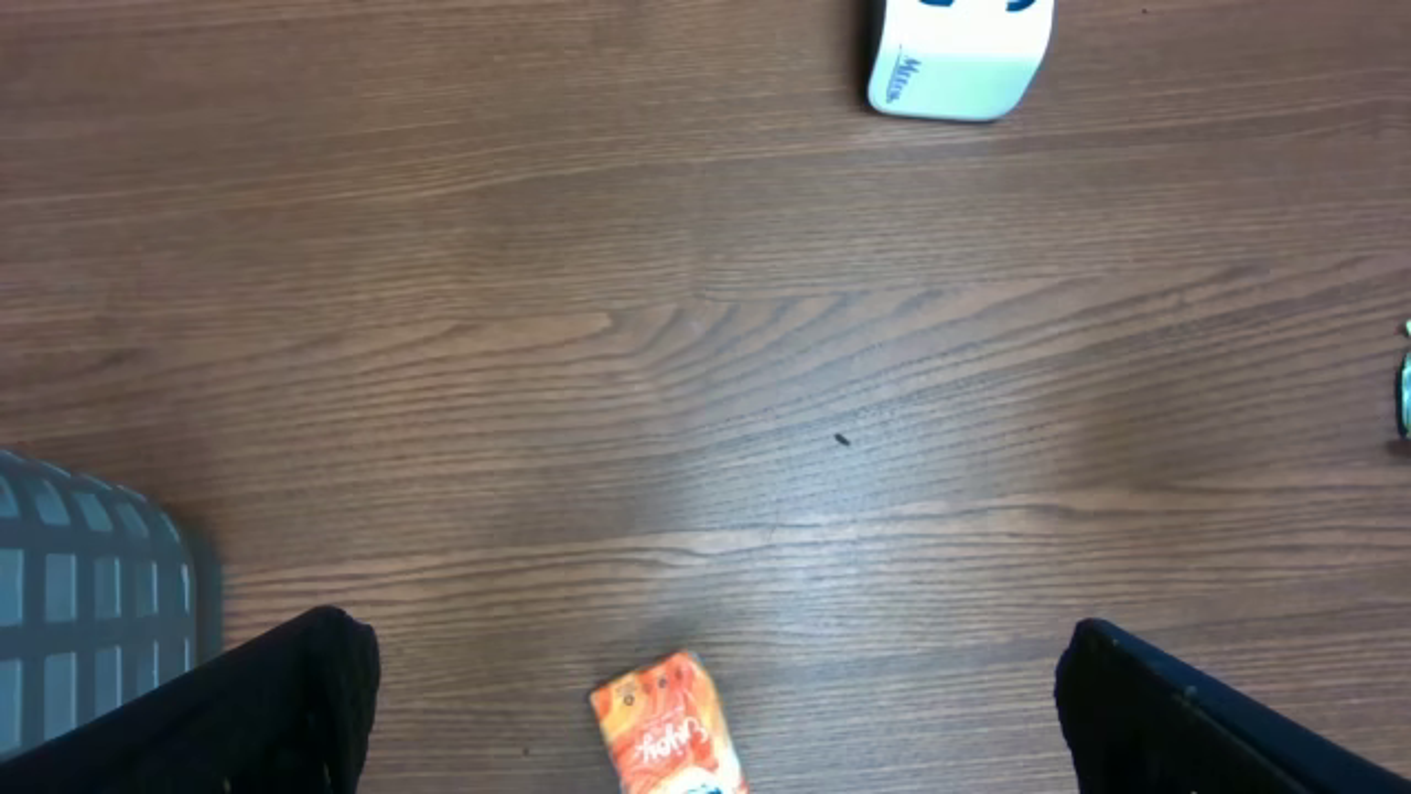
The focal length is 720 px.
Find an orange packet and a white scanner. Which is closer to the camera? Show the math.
Orange packet: at (658, 709), depth ≈ 32.1 cm
White scanner: at (957, 47), depth ≈ 38.1 cm
Depths: 32.1 < 38.1
Closer: orange packet
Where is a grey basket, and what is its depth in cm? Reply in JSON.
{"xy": [104, 636], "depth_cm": 25.2}
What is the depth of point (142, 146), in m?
0.414
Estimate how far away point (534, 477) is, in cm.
37.3
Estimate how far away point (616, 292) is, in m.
0.399
